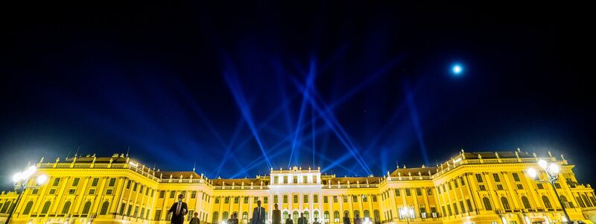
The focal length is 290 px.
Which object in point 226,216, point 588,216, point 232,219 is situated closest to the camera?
point 232,219

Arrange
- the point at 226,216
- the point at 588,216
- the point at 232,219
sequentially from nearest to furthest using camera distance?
the point at 232,219 → the point at 588,216 → the point at 226,216

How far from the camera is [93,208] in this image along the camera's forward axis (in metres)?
41.3

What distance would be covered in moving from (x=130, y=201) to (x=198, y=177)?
45.4ft

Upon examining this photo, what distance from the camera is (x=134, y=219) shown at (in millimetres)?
44969

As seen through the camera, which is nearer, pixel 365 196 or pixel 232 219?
pixel 232 219

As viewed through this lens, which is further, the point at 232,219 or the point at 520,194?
the point at 520,194

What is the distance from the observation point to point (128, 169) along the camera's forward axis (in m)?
44.7

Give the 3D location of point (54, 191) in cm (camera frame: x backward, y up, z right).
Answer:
(-4269, -1173, -3595)

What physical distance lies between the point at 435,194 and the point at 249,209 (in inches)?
1360

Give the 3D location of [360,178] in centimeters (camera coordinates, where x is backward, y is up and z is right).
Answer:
(-6228, -1438, 1341)

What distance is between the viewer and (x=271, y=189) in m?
56.7

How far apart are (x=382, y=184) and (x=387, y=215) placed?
221 inches

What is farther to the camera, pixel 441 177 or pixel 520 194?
pixel 441 177

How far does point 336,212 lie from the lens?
55.9 meters

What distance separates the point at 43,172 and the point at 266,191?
35.8 meters

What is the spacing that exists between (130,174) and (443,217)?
51.7 m

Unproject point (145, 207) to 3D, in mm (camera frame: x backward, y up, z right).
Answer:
(-48906, -16084, -25797)

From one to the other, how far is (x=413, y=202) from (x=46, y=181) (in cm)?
5921

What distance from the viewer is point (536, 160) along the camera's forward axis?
4403 cm

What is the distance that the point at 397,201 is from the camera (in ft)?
170

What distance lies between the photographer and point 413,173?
56156 mm

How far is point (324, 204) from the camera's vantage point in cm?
5628
